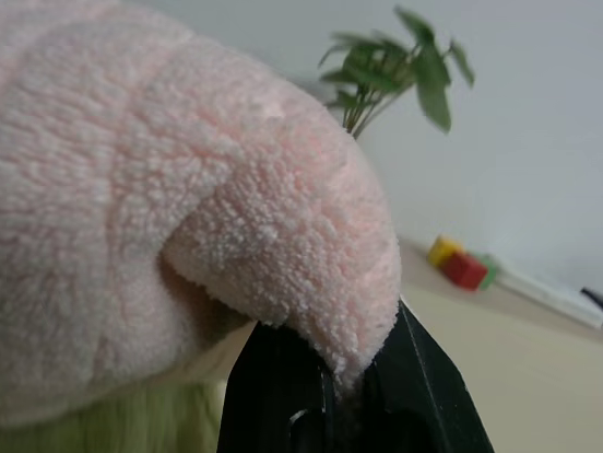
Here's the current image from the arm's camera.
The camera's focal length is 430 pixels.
**Give me the depth of the towel at (x=101, y=228). Use centimeters.**
It's about 5.5 centimeters away.

**Estimate the true distance between point (x=255, y=253) and point (x=37, y=345). Use centimeters.**
That's roughly 3.1 centimeters.

**Now find how far the towel at (x=101, y=228) is from point (x=433, y=380). Use centimeters.**
Close to 5.0 centimeters.

**What's the depth of point (x=37, y=345) in this frame in centimeters?**
5.5 centimeters from the camera.

**Say the depth of point (x=163, y=38). Use centimeters.**
About 6.1 centimeters.

**So is point (x=377, y=262) further from the camera than 5 centimeters, would you say? Yes or no?**
Yes.

